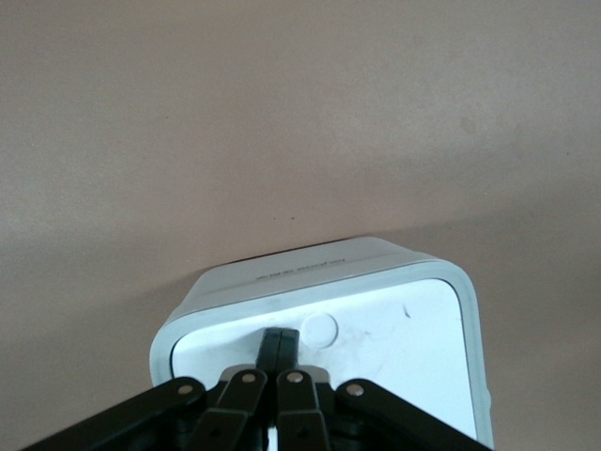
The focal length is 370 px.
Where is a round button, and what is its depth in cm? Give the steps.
Pixel: (321, 329)
Endpoints: (300, 331), (337, 331)
Span in pixels = 337 - 300 = 37 px
Physical span ≈ 1.6 cm
Depth = focal length * physical span / span in pixels = 370 * 1.6 / 37 = 16.0 cm
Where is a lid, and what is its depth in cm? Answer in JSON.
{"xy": [394, 329], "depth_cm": 15.7}
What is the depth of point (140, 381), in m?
0.265
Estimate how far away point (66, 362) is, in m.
0.257
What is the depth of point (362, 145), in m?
0.263
